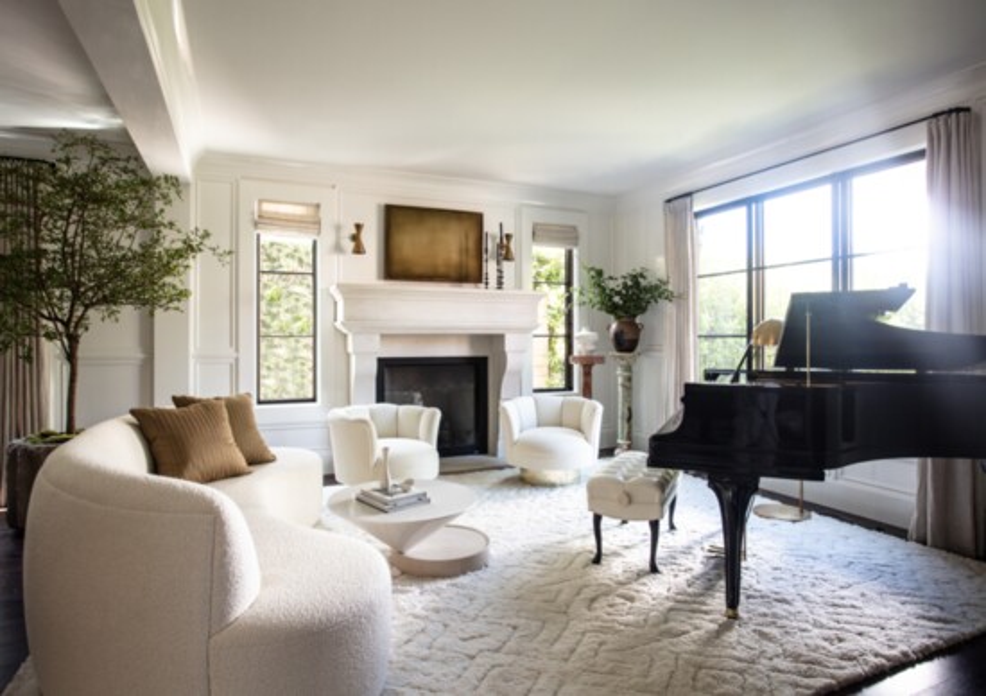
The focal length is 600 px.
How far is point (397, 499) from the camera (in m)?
3.10
